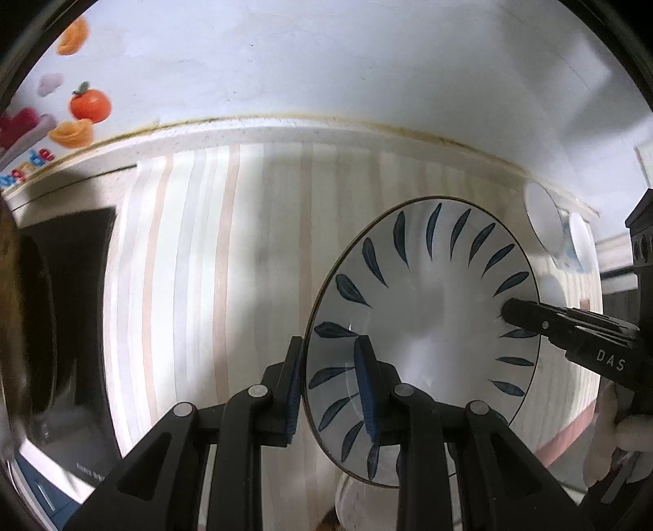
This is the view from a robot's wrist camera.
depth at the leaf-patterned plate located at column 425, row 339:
159 millimetres
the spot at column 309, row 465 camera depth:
205 millimetres
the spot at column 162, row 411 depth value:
191 millimetres
